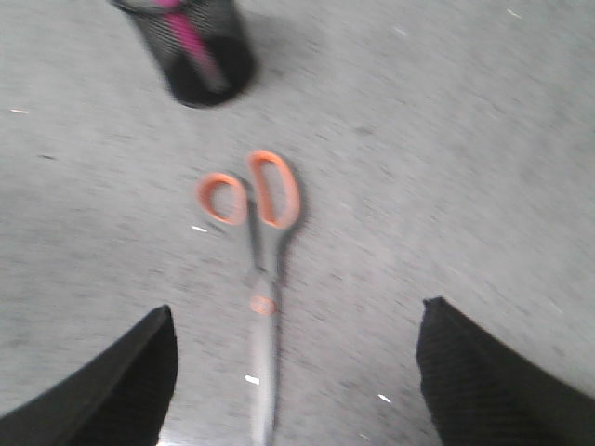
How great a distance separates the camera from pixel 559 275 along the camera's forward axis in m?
0.284

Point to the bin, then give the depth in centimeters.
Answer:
[233, 56], 36.4 centimeters

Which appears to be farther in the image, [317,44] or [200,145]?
[317,44]

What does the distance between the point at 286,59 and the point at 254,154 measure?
0.358 ft

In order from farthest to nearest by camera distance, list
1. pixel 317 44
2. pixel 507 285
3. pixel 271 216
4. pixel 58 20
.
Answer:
pixel 58 20 → pixel 317 44 → pixel 271 216 → pixel 507 285

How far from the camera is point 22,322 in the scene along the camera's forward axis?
1.035 feet

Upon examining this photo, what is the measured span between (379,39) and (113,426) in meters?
0.387

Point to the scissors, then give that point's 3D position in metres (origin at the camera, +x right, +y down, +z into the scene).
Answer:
(262, 242), at (-0.027, 0.020, 0.314)

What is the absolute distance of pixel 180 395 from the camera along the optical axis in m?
0.281

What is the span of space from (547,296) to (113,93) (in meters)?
0.377

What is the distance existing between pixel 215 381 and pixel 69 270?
5.44 inches

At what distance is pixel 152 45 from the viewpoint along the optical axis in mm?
335

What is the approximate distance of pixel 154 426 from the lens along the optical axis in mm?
97

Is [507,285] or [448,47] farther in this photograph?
[448,47]

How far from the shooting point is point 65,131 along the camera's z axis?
39.5 cm

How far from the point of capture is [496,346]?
90mm

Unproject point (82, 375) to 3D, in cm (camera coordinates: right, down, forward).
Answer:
(-3.9, 2.9, 8.2)

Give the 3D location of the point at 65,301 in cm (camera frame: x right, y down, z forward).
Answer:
(-16.4, 6.1, 31.9)

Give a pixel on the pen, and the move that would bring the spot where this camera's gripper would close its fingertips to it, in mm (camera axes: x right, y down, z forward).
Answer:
[191,38], offset (-79, -157, 210)

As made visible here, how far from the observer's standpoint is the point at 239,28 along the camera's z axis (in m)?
0.357
